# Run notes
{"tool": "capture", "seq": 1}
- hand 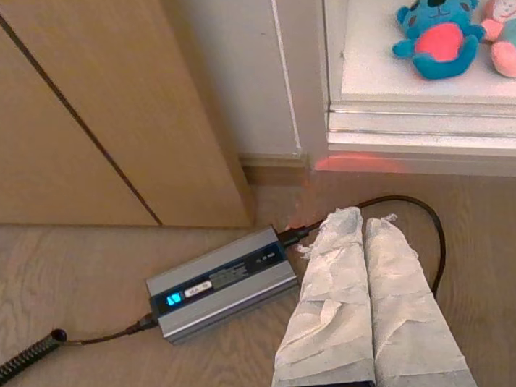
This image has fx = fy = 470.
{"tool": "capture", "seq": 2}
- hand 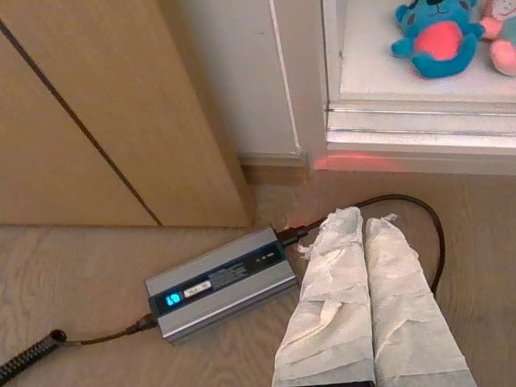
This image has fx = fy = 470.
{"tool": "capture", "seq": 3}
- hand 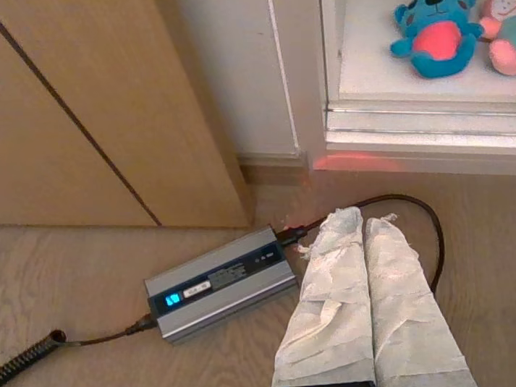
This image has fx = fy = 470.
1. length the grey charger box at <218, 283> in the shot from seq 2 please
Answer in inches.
8.9
